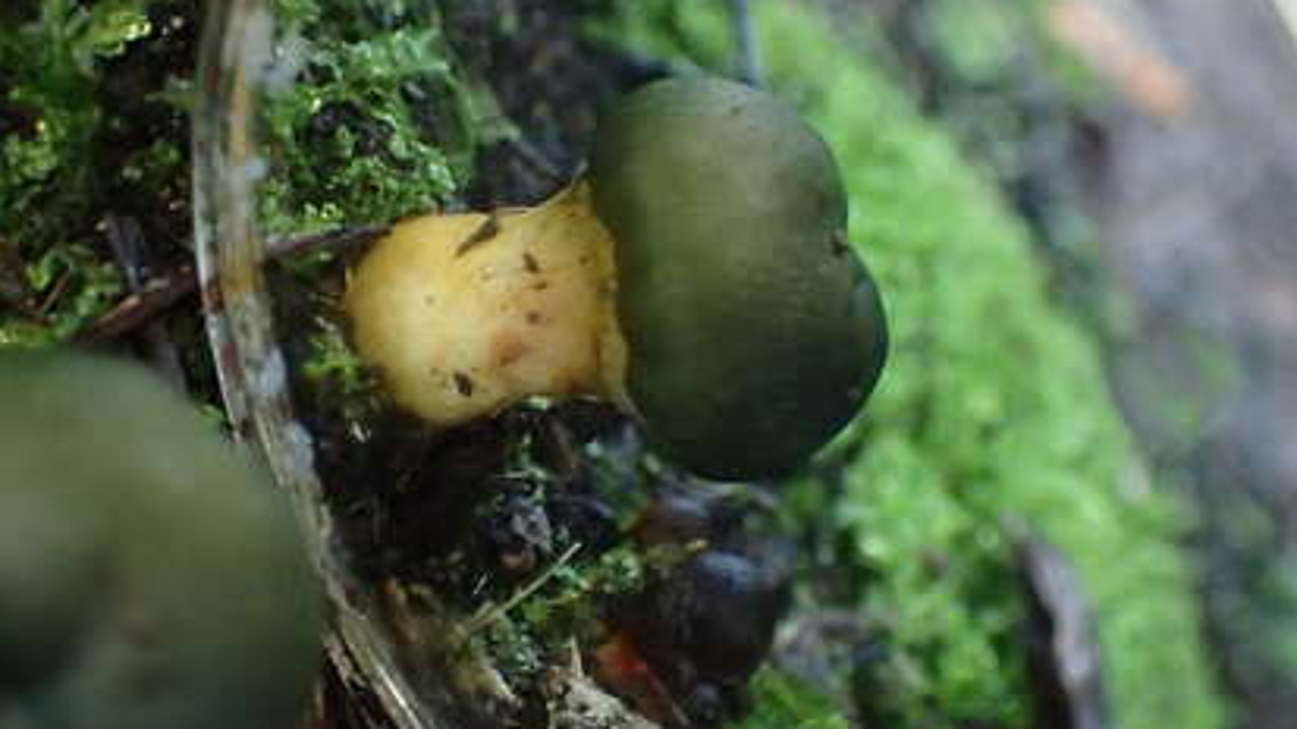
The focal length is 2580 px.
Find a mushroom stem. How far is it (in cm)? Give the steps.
Position in the image: (491, 309)
Opposite edges: (353, 328), (613, 293)
Apparent size = √((613 − 353)² + (328 − 293)²) = 262 px
Physical size ≈ 1.1 cm
Distance = focal length × physical size ÷ apparent size = 2580 × 1.1 ÷ 262 = 10.8 cm
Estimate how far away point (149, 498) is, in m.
0.086
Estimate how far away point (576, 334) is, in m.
0.108
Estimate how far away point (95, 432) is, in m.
0.087
